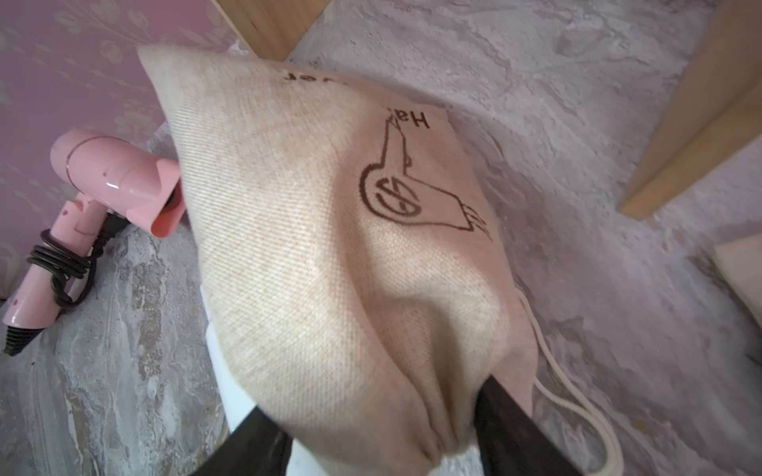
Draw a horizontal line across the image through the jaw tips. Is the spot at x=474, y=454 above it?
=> no
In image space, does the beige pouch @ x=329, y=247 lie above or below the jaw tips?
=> above
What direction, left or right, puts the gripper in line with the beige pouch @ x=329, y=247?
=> left
